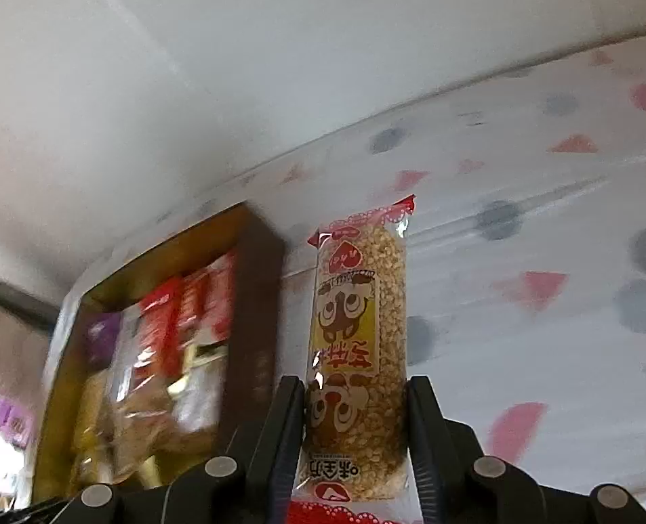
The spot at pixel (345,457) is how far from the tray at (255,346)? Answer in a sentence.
I'd say 17 centimetres.
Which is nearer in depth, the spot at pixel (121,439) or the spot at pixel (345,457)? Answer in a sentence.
The spot at pixel (345,457) is nearer the lens.
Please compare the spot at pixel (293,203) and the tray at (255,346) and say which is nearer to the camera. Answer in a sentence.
That's the tray at (255,346).
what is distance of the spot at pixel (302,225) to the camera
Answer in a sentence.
I'd estimate 35 centimetres.
